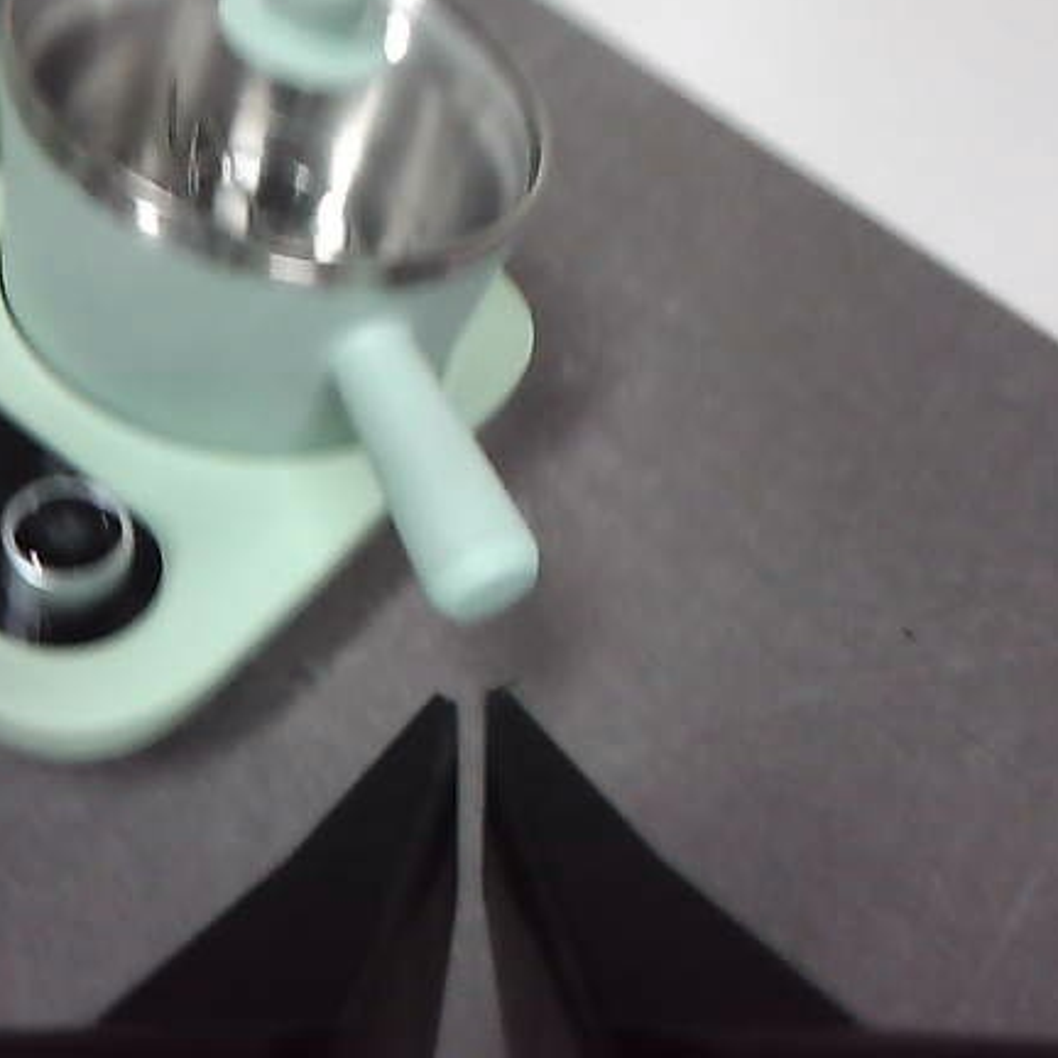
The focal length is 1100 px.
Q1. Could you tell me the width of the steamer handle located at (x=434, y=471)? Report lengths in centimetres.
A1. I'd say 2.8 centimetres.

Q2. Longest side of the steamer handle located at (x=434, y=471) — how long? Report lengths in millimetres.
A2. I'd guess 88 millimetres.

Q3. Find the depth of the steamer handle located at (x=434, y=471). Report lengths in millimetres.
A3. Approximately 288 millimetres.

